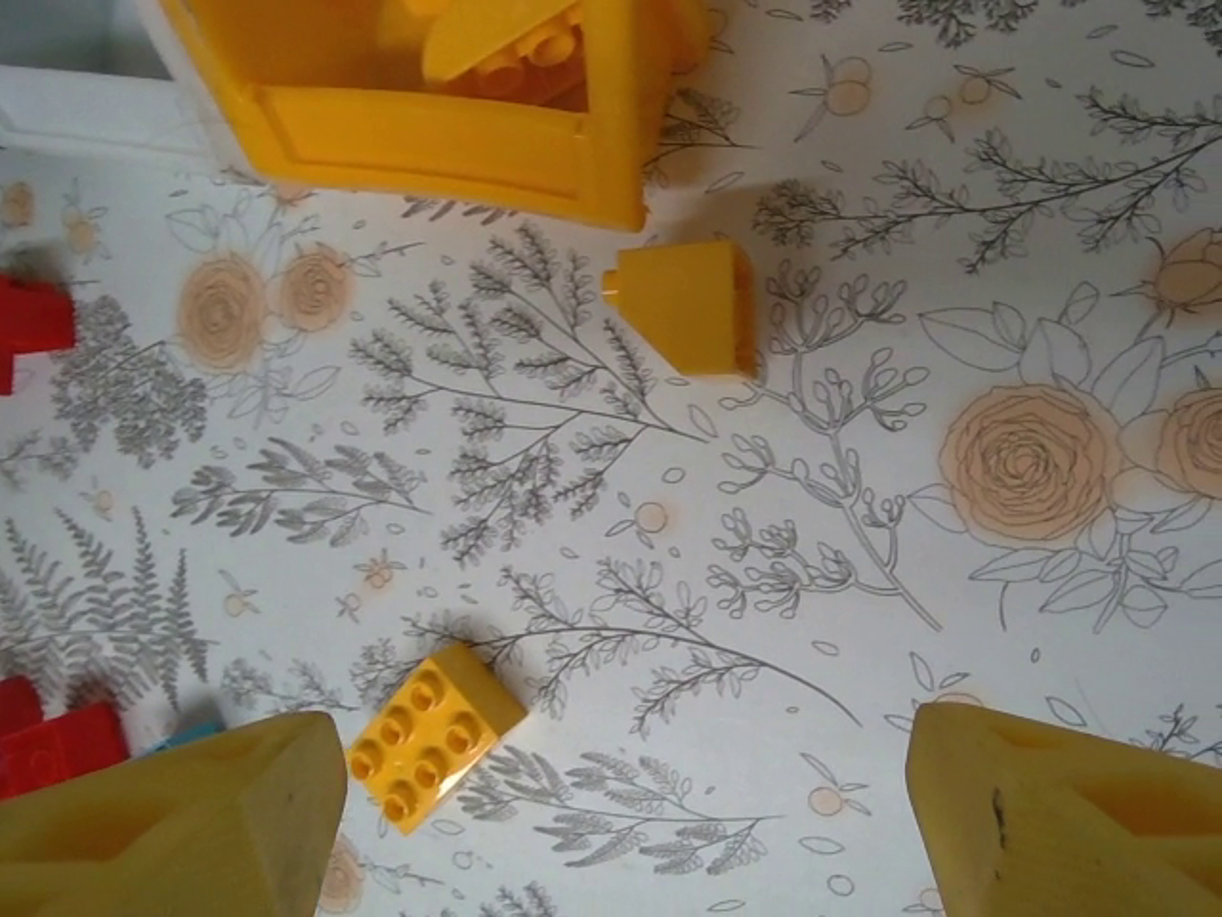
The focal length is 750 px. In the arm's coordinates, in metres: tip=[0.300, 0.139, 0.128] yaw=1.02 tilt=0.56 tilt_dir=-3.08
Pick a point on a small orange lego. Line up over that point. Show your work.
Small orange lego: at (434, 730)
Spot straight below the gripper: (767, 590)
Offset right in the image ≈ -0.094 m
Offset up in the image ≈ -0.041 m
Image right, in the arm's axes = (cos(yaw), sin(yaw)) = (cos(1.02), sin(1.02)) = (0.523, 0.852)
Image up, in the arm's axes = (-sin(yaw), cos(yaw)) = (-0.852, 0.523)
Move = offset right × image right + offset up × image up = -0.094 × (0.523, 0.852) + (-0.041) × (-0.852, 0.523) = (-0.014, -0.102) m
Goal = tip + move = (0.300, 0.139) + (-0.014, -0.102) = (0.286, 0.037) m
Distance to move = √((-0.014)² + (-0.102)²) = 0.103 m
Lined up before the move (within 0.02 m)? 0.103 ≥ 0.02, so no
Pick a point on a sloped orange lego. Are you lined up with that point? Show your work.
Sloped orange lego: at (694, 306)
Spot straight below the gripper: (767, 590)
Offset right in the image ≈ -0.010 m
Offset up in the image ≈ 0.072 m
Image right, in the arm's axes = (cos(yaw), sin(yaw)) = (cos(1.02), sin(1.02)) = (0.523, 0.852)
Image up, in the arm's axes = (-sin(yaw), cos(yaw)) = (-0.852, 0.523)
Move = offset right × image right + offset up × image up = -0.010 × (0.523, 0.852) + 0.072 × (-0.852, 0.523) = (-0.067, 0.029) m
Goal = tip + move = (0.300, 0.139) + (-0.067, 0.029) = (0.233, 0.168) m
Distance to move = √((-0.067)² + 0.029²) = 0.073 m
Lined up (within 0.02 m)? 0.073 ≥ 0.02, so no
